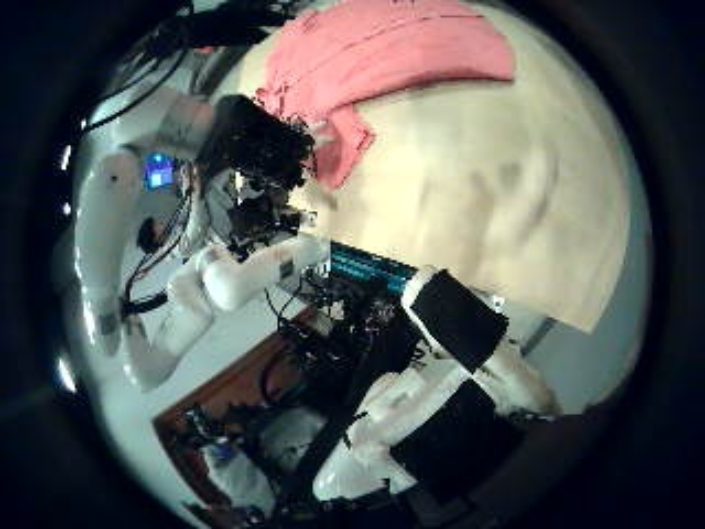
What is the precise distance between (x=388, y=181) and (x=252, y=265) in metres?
0.33

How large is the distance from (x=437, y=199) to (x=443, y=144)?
0.09 m

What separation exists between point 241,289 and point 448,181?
0.43 meters

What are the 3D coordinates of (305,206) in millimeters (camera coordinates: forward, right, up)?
(427, -111, 144)

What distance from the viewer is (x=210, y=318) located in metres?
0.28

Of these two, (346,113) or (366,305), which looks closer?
(346,113)

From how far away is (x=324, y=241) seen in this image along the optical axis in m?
0.49

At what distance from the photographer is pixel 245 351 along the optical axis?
50.07 inches

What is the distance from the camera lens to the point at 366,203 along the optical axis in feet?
1.07

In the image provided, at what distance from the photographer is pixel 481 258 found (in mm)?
237

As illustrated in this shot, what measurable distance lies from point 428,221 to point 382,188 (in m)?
0.10

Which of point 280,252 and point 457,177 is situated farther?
point 280,252

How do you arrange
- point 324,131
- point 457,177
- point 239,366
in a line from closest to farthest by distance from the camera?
point 457,177 < point 324,131 < point 239,366

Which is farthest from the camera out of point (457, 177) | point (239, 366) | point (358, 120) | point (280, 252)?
point (239, 366)

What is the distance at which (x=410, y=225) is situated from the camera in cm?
29.3

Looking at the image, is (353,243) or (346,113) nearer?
(346,113)

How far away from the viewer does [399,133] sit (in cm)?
23.6

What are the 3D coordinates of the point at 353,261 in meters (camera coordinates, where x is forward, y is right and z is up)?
(0.470, 0.020, -0.004)

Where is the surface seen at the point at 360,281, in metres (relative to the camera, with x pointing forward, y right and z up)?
(0.485, 0.040, -0.062)

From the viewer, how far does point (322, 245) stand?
0.48 metres

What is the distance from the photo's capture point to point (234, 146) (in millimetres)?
142

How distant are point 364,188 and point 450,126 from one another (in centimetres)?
19.4

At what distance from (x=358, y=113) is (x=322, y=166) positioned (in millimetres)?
137
